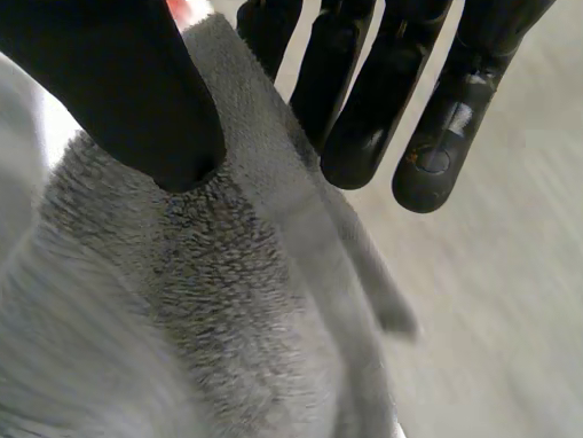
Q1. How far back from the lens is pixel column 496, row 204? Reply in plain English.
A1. Looks like 59.6 cm.

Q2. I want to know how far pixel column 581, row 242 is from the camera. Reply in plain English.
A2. Approximately 54.6 cm.

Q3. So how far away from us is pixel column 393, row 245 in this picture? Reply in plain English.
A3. It's roughly 66.1 cm from the lens.

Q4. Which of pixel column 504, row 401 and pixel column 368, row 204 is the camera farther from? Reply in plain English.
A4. The farther one is pixel column 368, row 204.

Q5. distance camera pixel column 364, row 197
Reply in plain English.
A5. That's 69.1 cm.

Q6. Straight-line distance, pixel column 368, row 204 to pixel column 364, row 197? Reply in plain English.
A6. I'd say 1.2 cm.

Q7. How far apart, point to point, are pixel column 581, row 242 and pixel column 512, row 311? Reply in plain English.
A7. Best guess: 11.6 cm.

